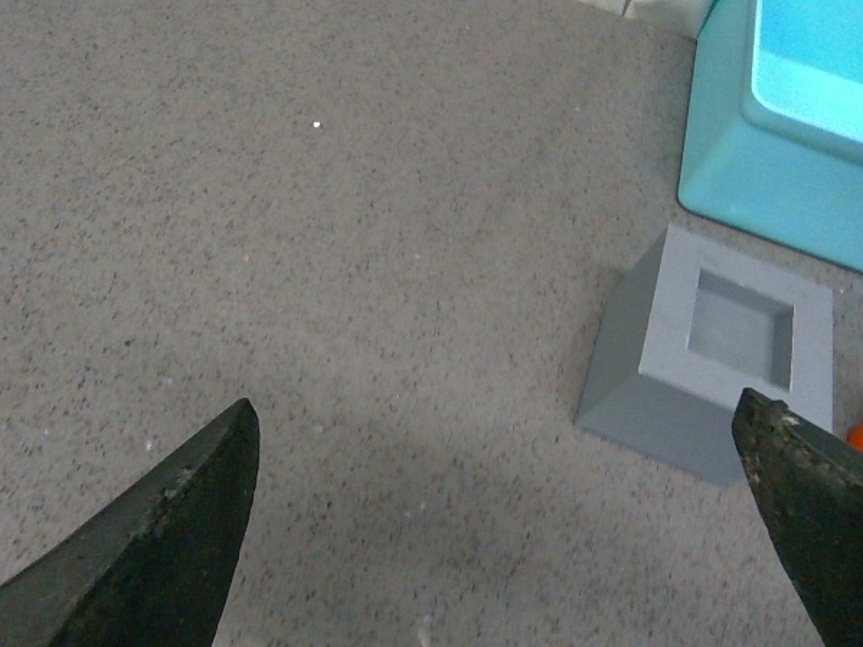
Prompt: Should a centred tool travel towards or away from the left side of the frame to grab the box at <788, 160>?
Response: away from

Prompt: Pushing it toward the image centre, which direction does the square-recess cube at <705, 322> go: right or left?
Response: left

